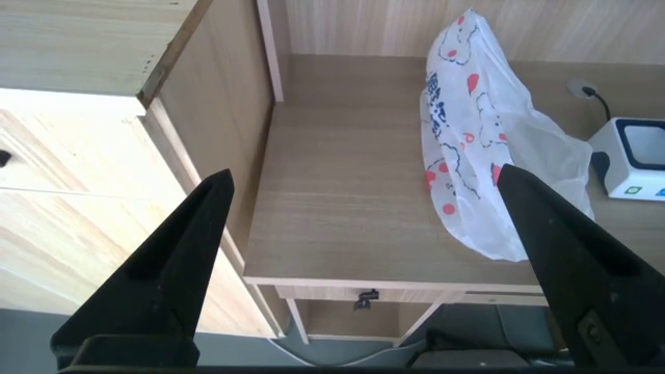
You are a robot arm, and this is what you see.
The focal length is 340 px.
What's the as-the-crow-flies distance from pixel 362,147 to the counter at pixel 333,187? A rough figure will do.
~10 centimeters

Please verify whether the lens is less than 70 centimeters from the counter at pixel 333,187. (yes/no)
yes

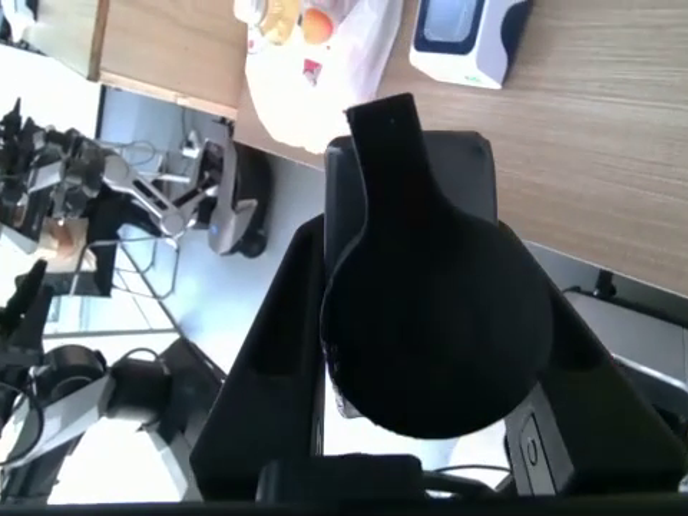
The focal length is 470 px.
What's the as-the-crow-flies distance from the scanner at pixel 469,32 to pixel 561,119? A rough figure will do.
~12 centimeters

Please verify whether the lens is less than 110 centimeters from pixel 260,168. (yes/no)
no

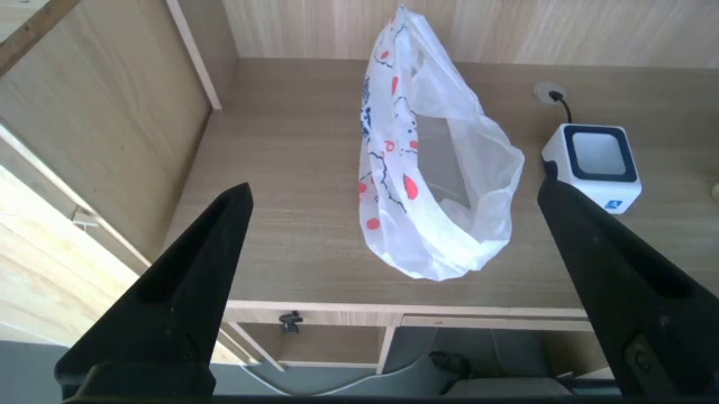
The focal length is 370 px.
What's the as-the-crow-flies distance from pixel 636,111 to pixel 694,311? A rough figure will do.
~74 centimeters

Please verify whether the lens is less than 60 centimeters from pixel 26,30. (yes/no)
yes

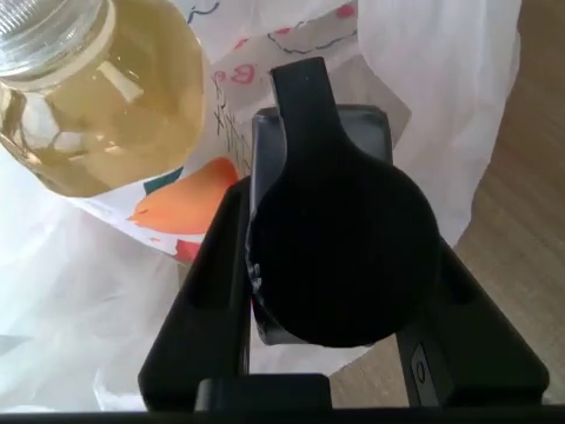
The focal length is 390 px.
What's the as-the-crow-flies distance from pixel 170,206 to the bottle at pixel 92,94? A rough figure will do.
~4 centimeters

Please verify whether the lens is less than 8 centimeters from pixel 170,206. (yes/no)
no

